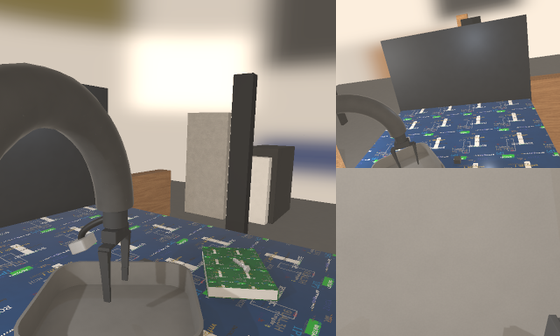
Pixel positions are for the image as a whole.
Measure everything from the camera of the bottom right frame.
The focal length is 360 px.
what in-plane offset gets the end effector aligned with the bin in the wrist cam view
Report lengths in cm. right: 0.1, up: 0.8
10 centimeters forward along the gripper axis — would that still leave it short of the bin? (yes/no) No
